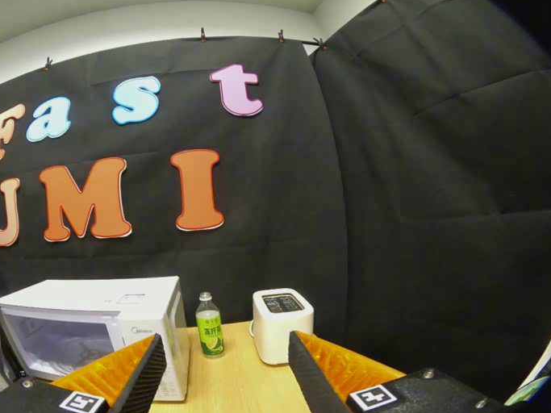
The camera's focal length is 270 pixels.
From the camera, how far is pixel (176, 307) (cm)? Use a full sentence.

The estimated depth of pixel (176, 307) from the camera is 45.7 cm.

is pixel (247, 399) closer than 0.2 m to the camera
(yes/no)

No

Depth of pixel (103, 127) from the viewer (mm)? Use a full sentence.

Pixel (103, 127) has a depth from the camera of 796 mm.

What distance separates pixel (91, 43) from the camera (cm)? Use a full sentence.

Pixel (91, 43) has a depth from the camera of 80.1 cm.

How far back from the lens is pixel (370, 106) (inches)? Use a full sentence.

Pixel (370, 106) is at a depth of 36.3 in.

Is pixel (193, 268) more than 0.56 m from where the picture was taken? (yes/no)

Yes

